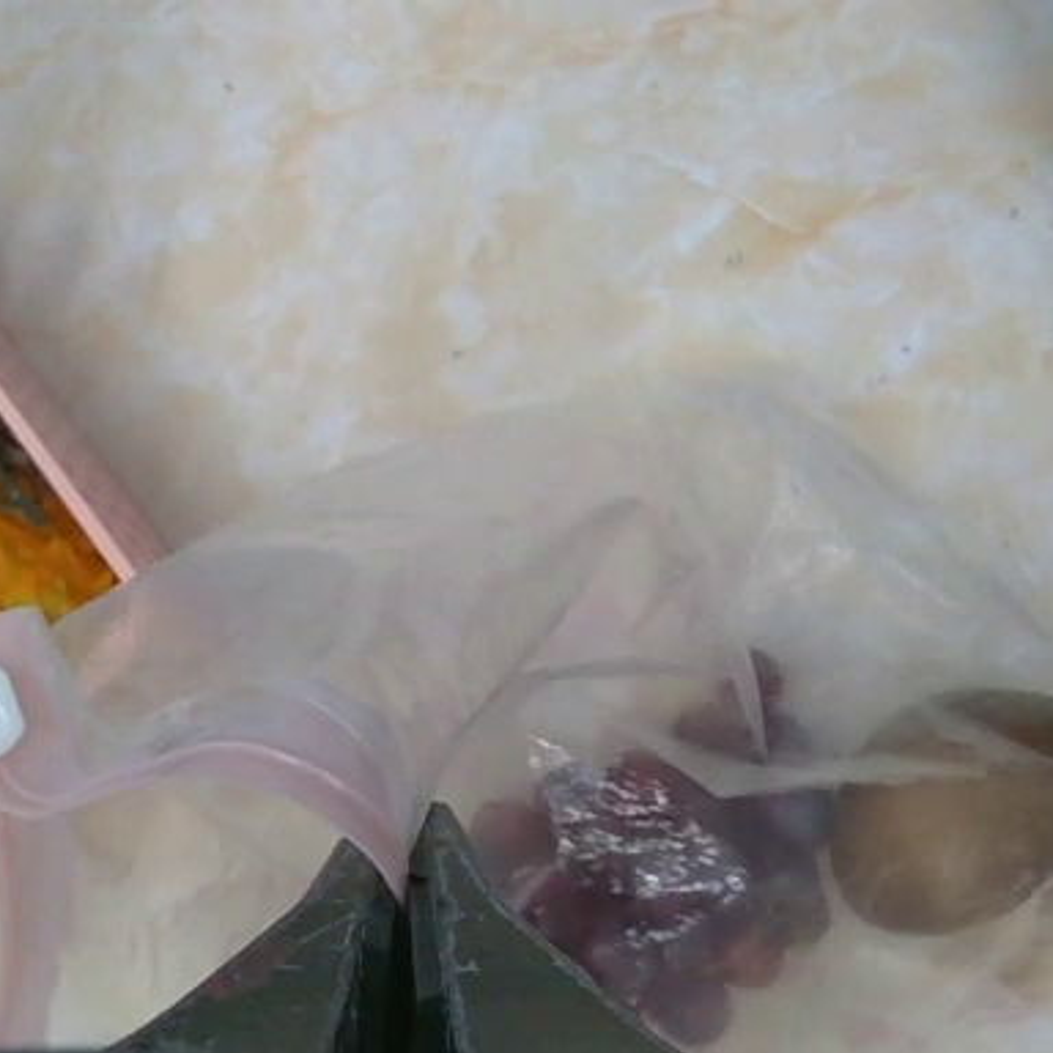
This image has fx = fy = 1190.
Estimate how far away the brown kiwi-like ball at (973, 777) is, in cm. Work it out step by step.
Physical size ≈ 6.7 cm
Endpoints: (958, 929), (982, 689)
Size in pixels = √((982 − 958)² + (929 − 689)²) = 241 px
Depth = focal length × physical size / size in pixels = 1190 × 6.7 / 241 = 33.1 cm
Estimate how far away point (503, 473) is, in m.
0.41
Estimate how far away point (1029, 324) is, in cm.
36.7
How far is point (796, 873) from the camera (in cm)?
33.1
